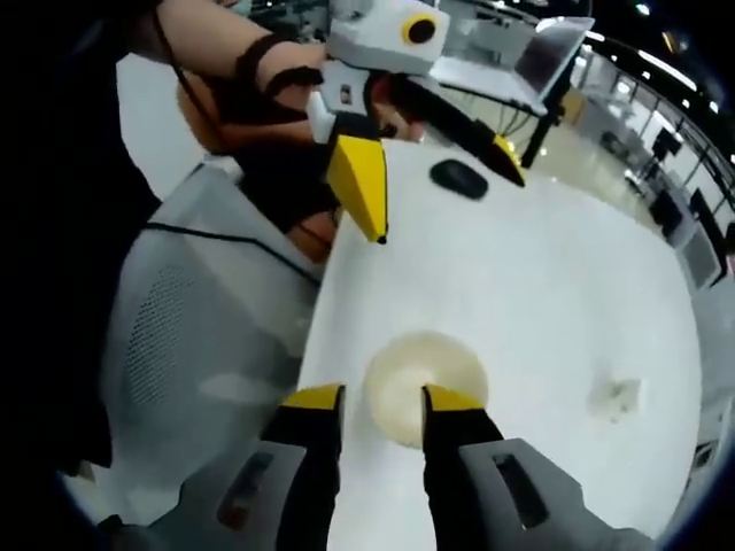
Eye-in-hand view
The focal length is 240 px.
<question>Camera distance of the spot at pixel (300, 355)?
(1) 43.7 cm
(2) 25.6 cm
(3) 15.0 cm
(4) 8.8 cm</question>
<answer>2</answer>
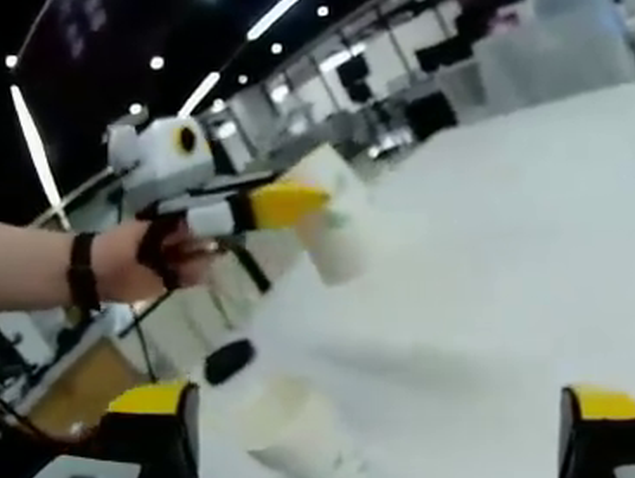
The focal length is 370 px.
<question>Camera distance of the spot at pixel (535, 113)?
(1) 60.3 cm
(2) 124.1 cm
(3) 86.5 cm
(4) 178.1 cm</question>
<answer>3</answer>
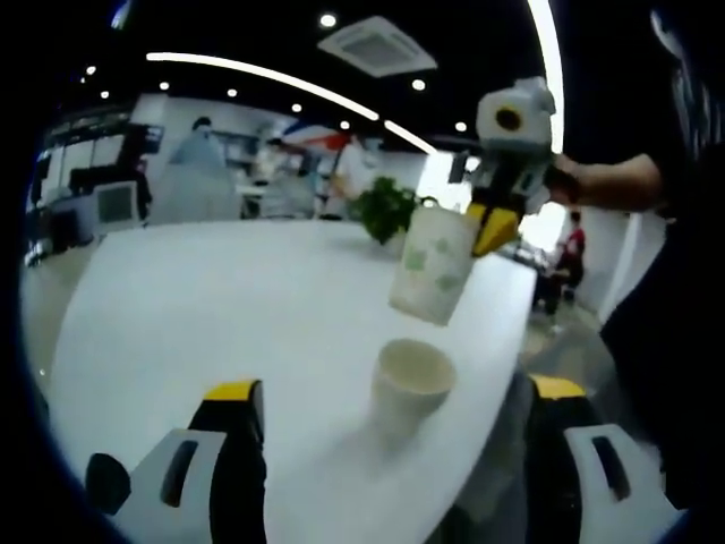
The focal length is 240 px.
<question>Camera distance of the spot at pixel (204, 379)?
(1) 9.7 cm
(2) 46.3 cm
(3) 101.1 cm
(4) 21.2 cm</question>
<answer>4</answer>
